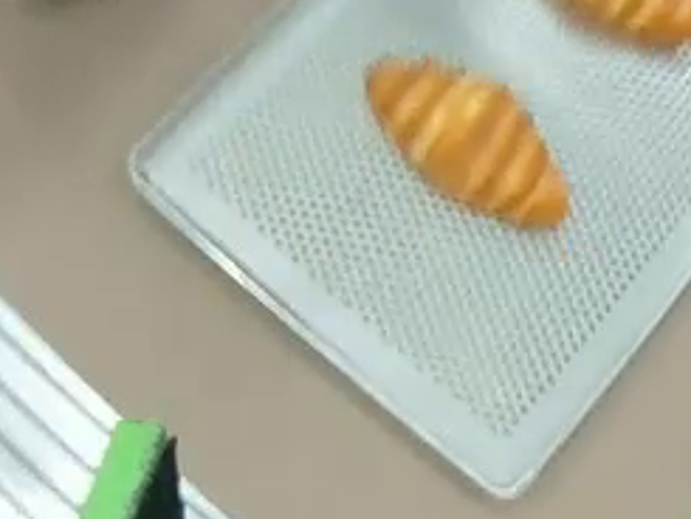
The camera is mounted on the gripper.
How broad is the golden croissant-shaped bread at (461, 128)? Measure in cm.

Around 7.0 cm across.

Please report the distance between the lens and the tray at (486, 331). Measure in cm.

Its depth is about 60.3 cm.

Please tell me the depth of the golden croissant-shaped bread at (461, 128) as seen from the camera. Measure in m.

Close to 0.591 m.

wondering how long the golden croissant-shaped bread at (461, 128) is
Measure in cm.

Around 14.1 cm, longest side.

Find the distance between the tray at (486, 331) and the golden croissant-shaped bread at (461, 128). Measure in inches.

I get 4.8 in.

